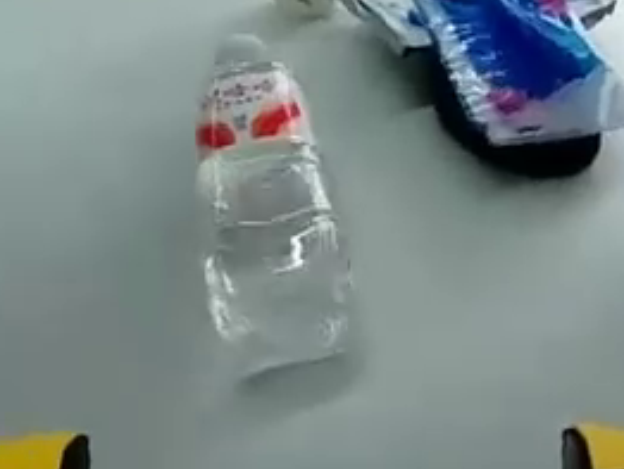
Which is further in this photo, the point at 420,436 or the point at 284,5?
the point at 284,5

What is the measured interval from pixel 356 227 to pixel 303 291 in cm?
6.5

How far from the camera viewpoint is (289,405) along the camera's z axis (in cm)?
17.8

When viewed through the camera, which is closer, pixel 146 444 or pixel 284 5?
pixel 146 444

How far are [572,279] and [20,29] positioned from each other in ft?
1.642

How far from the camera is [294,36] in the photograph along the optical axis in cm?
34.3

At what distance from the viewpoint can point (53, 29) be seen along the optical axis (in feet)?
1.287

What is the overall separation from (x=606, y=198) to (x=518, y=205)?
0.179 ft

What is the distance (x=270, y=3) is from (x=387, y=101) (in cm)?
16.5

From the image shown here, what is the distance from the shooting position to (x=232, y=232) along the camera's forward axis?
17.6 cm

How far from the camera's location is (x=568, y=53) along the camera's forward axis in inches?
8.54

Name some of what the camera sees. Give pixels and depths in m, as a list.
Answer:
- crinkled blue plastic packet (513, 44): 0.244 m
- white oval table (25, 127): 0.297 m
- red-and-white label (253, 108): 0.199 m

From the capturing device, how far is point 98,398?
7.10 inches

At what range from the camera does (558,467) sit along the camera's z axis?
0.155 meters

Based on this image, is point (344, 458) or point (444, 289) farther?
point (444, 289)

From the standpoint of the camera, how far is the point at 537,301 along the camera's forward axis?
200 mm

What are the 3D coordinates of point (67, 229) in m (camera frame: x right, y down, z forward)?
(-0.125, -0.002, 0.237)

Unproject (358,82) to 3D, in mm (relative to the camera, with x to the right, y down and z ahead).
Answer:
(29, -95, 304)
